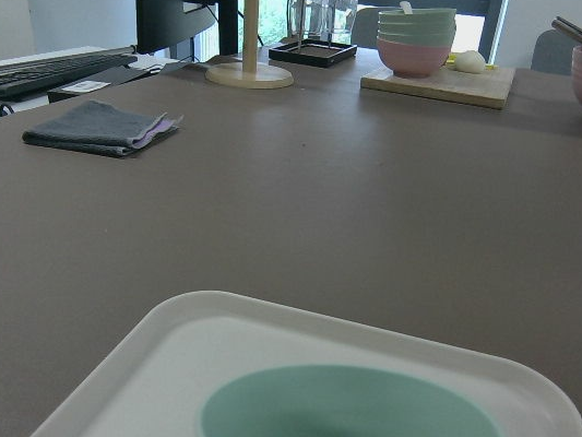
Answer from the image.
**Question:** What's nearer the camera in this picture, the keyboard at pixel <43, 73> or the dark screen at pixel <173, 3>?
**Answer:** The dark screen

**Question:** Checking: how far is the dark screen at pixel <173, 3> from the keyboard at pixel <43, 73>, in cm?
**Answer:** About 38 centimeters

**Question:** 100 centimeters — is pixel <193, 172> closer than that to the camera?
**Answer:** Yes

